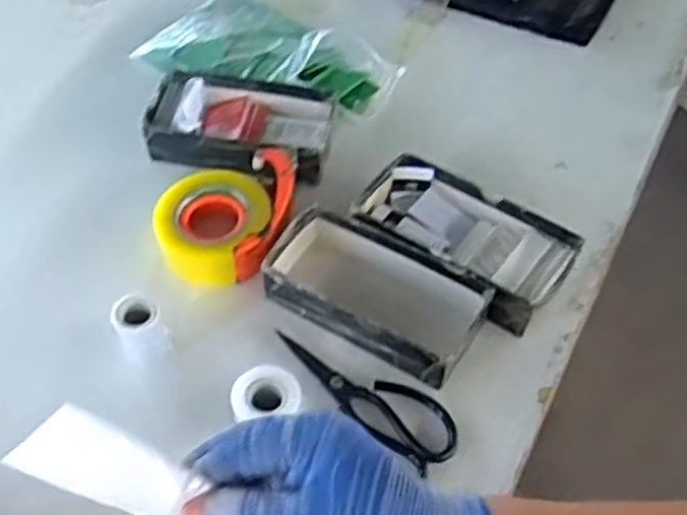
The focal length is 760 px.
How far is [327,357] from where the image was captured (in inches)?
29.57

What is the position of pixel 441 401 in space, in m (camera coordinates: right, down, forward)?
(0.093, 0.140, 0.715)

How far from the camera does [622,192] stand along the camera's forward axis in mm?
882

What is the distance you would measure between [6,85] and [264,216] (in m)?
0.43

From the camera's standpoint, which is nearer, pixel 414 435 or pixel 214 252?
pixel 414 435

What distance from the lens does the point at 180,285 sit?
77.4cm

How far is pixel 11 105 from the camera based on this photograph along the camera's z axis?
96.6 cm

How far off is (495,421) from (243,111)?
46.6cm

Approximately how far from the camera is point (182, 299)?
764mm

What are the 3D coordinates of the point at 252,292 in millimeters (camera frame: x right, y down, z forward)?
(-96, 39, 788)

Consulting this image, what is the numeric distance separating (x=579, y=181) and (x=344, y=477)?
63.6 cm

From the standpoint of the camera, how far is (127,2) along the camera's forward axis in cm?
105.8

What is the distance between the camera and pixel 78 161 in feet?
2.88

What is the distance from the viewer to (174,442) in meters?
0.67

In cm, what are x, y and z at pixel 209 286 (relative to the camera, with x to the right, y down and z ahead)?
(-14.0, 3.4, 78.4)

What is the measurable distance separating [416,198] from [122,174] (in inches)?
12.92

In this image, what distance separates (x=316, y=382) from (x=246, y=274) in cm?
14.1

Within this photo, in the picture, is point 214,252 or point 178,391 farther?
point 214,252

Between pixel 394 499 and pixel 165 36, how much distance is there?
76.1 cm

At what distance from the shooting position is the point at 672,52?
98.0 cm
